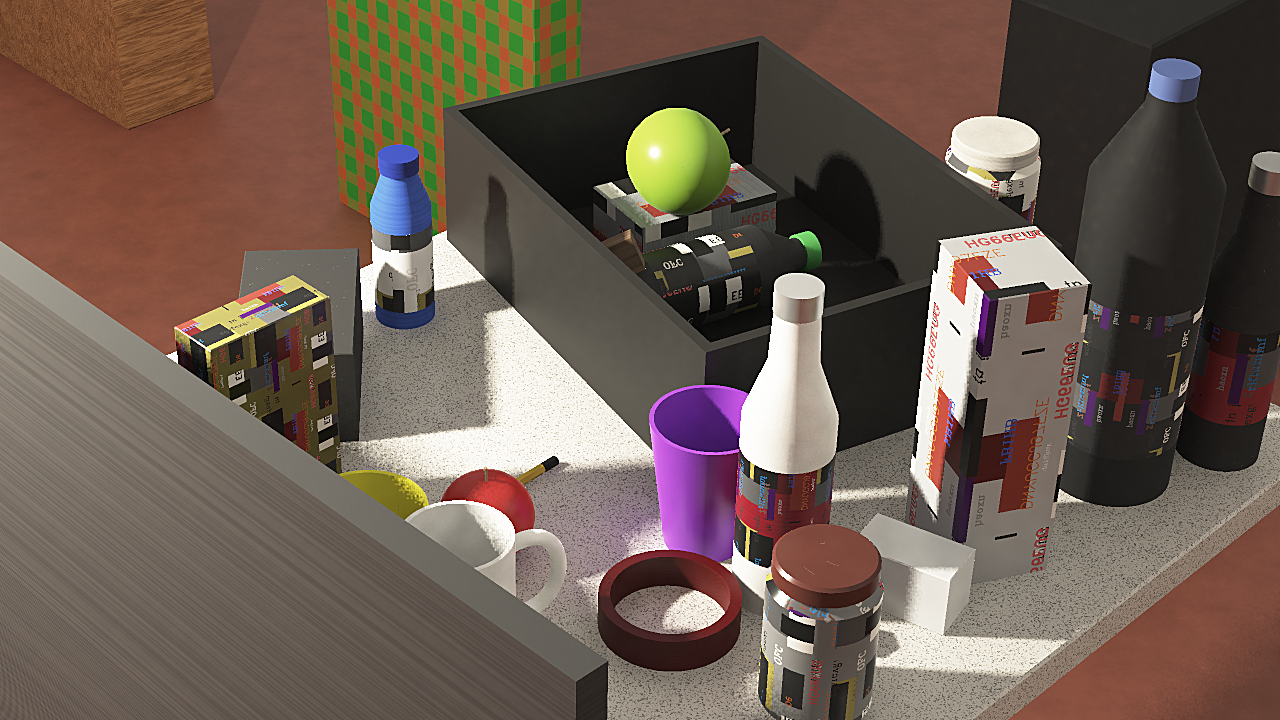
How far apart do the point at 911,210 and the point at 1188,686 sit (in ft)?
4.159

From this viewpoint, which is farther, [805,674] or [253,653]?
[805,674]

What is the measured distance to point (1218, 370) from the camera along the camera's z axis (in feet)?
4.829

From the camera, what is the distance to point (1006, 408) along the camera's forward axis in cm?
132.6

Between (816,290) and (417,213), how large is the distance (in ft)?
1.423

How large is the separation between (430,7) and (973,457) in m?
2.131

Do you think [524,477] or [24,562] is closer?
[24,562]

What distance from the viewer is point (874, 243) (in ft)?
5.694

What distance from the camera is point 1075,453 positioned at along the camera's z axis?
146.6 centimetres

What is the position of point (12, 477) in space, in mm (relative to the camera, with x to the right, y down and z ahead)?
(-389, 73, 1327)

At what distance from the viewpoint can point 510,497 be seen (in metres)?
1.381

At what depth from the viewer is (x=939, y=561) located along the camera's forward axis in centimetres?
134.9

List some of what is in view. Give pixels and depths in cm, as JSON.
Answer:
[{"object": "bottle", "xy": [402, 241], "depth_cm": 160.1}]

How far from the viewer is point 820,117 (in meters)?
1.758

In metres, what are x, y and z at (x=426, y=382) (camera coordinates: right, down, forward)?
(-0.158, 0.017, 1.584)

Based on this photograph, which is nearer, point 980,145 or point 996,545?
point 996,545

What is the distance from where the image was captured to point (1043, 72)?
2.873 meters

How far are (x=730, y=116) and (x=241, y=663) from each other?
0.806m
